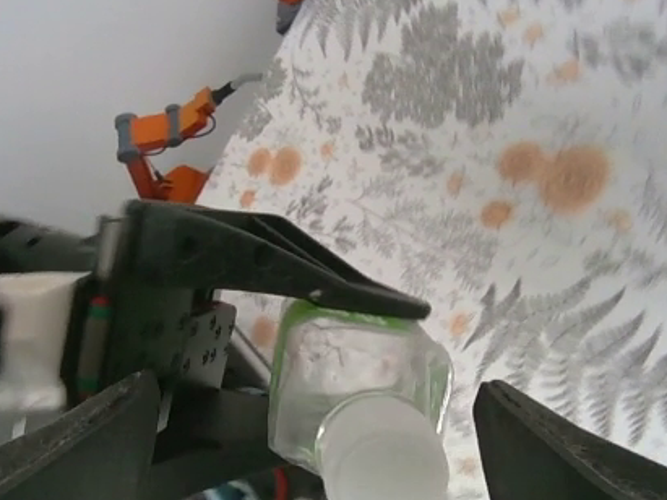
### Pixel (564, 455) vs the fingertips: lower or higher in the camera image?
lower

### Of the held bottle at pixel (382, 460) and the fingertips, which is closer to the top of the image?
the fingertips

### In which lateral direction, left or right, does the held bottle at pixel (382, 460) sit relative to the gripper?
right

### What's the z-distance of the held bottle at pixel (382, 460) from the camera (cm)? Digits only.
16

